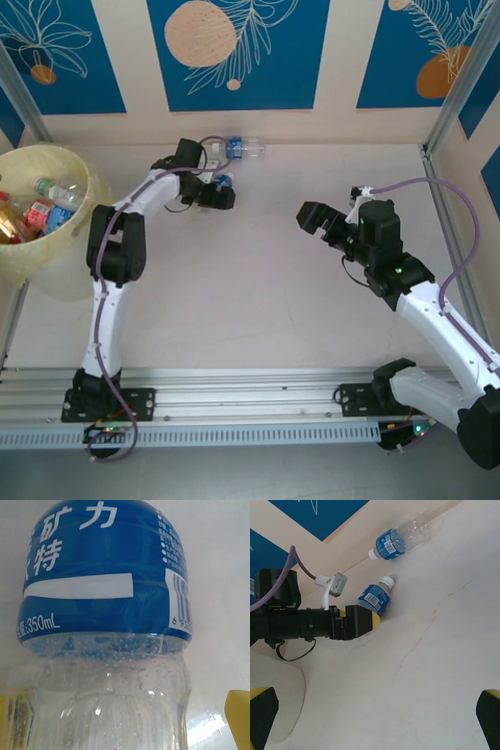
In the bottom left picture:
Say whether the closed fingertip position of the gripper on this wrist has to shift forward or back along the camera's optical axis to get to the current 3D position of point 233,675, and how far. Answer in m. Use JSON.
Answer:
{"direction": "forward", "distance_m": 0.046}

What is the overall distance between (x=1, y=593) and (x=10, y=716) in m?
0.060

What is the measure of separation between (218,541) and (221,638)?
66mm

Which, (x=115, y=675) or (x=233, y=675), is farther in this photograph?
(x=233, y=675)

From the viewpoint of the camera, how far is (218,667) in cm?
13.6

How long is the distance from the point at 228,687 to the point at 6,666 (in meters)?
0.137

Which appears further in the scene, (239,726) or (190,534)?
(190,534)

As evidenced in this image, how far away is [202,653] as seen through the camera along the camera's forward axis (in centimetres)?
13.3

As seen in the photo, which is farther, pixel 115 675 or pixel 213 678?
pixel 213 678

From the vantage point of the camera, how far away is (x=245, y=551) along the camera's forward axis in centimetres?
14.4

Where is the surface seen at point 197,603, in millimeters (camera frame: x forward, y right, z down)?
(133, 47, -14)

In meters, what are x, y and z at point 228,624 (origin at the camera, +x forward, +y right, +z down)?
(0.139, 0.071, -0.001)

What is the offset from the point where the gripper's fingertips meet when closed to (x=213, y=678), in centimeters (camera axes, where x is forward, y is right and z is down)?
(4.2, 5.7, 0.1)

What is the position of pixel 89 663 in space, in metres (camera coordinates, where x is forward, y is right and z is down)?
(0.066, -0.011, 0.012)

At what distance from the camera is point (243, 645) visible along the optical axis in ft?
0.467

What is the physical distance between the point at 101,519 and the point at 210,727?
0.139 m

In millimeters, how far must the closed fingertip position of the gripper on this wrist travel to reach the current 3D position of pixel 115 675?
31

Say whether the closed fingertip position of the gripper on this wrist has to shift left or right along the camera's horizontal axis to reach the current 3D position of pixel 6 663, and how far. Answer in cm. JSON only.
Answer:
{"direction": "left", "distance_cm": 6.2}

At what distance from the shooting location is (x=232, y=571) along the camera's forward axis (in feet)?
0.462

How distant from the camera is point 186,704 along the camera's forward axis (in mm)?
125

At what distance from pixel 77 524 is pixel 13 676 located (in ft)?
0.254

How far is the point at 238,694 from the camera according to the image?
84 millimetres

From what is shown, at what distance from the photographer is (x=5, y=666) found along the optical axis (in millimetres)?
102

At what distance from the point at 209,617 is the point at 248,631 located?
1.35 inches

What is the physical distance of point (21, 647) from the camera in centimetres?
10.4
